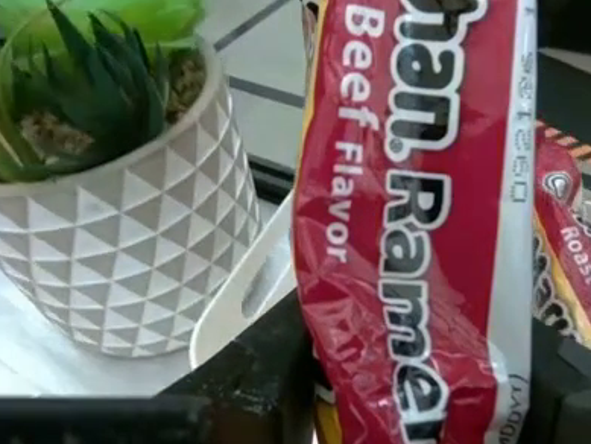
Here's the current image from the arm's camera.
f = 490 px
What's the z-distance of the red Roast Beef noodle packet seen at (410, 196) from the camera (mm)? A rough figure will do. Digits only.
65

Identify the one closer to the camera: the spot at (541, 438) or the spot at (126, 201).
spot at (541, 438)

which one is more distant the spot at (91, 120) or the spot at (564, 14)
spot at (564, 14)

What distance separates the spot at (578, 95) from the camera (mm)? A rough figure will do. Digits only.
1694

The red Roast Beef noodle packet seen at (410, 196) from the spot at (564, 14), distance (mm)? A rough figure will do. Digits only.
2205

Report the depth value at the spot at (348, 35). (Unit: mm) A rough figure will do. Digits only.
66

